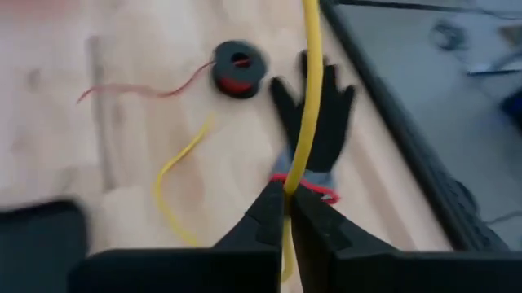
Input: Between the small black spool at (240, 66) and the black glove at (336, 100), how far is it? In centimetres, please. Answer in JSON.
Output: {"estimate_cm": 13.5}
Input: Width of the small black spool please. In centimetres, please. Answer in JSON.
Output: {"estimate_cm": 6.1}
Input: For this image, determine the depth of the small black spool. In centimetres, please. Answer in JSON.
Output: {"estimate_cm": 31.8}
